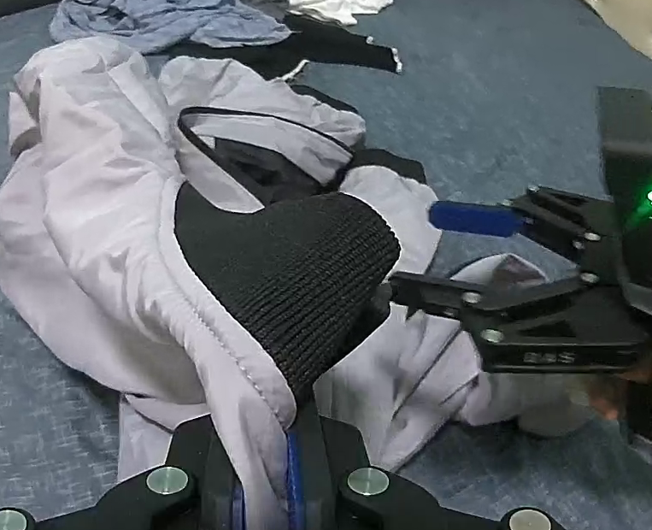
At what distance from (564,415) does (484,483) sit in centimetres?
8.3

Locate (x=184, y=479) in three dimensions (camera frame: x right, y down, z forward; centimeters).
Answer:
(-2.2, 3.5, 7.9)

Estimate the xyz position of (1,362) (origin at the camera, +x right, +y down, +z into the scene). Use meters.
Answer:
(-0.259, 0.082, 0.365)

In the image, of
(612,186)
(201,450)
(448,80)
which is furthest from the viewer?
(448,80)

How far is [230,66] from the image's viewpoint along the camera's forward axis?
0.58 meters

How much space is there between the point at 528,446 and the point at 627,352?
0.748ft

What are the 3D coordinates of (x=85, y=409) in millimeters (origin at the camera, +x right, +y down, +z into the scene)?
(-178, 112, 360)

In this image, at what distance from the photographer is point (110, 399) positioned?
37.1 centimetres

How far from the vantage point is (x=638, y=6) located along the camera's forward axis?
0.93 meters

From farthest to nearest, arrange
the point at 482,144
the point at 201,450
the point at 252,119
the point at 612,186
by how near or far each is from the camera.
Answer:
the point at 482,144
the point at 252,119
the point at 612,186
the point at 201,450

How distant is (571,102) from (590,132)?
0.264 feet

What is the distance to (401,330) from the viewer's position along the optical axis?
379mm

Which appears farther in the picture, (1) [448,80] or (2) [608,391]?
(1) [448,80]

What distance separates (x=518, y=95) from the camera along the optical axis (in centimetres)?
76.5

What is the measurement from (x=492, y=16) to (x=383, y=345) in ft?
2.82

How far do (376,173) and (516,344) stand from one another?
33.3 centimetres

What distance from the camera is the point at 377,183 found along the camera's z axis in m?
0.52

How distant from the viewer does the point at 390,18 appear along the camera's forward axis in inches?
35.00

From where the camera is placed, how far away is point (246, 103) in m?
0.53

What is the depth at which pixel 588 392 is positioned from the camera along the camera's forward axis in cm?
27.3

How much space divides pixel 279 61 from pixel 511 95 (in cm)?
36.0

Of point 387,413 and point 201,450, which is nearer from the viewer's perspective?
point 201,450

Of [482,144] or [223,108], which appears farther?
[482,144]
